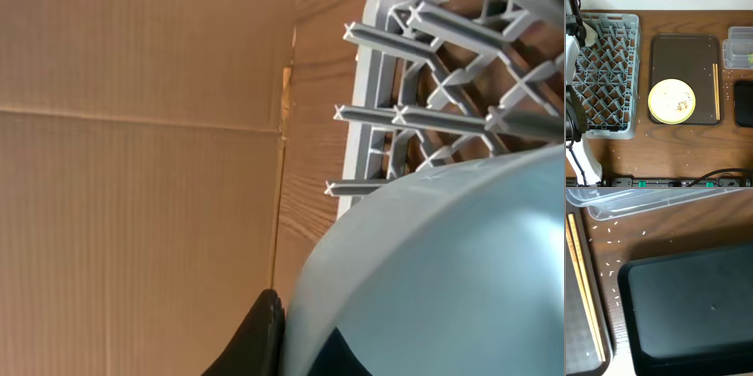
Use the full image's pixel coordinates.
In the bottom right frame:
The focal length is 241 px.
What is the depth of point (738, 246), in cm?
35.1
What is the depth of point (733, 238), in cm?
35.6
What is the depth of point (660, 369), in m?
0.387
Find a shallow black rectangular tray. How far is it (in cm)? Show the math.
Position in the image: (717, 309)
Opposite edges: (714, 249), (734, 373)
Size in the image = √((734 − 714)² + (373 − 249)²) = 126 px
Physical size ≈ 19.1 cm
Distance = focal length × physical size / size in the image = 241 × 19.1 / 126 = 36.5 cm
